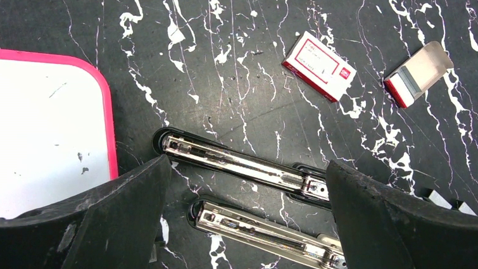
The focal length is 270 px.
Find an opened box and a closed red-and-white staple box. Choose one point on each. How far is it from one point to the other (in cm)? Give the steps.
Opened box: at (417, 75), depth ≈ 30.4 cm
Closed red-and-white staple box: at (318, 66), depth ≈ 27.4 cm
Difference across the image ≈ 11.9 cm
Depth difference = 30.4 - 27.4 = 3.0 cm
Distance = √(difference across the image² + depth difference²) = √(11.9² + 3.0²) = 12.3 cm
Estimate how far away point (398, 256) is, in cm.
7.6
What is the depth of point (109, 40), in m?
0.245
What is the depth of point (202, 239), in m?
0.261
